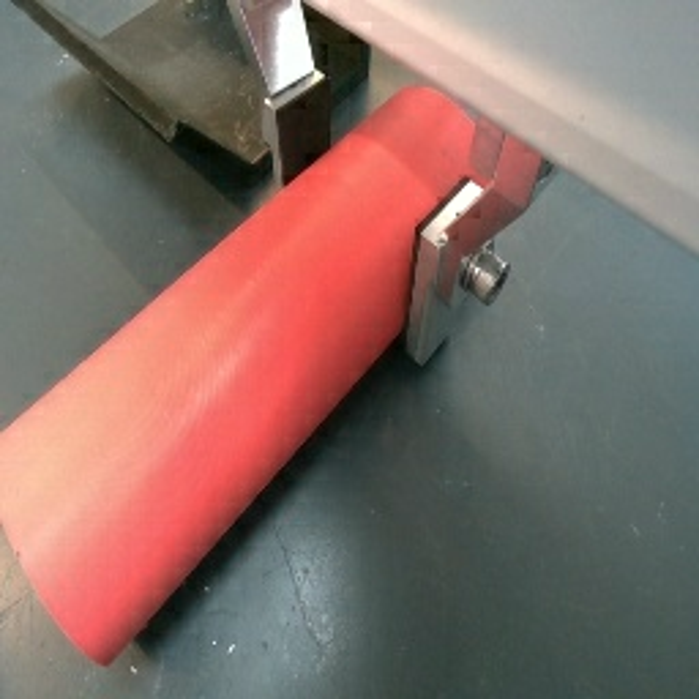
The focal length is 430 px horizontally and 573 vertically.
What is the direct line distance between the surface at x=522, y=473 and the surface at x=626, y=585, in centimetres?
3.2 cm
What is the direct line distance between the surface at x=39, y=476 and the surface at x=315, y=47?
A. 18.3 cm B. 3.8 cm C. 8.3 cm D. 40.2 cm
A
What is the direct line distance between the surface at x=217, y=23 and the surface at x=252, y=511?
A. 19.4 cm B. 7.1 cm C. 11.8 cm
A
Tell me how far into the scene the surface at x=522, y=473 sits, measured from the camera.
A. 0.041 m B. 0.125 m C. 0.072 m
B
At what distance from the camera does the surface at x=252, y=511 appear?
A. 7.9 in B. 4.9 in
B
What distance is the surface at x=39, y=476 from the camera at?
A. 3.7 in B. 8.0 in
A
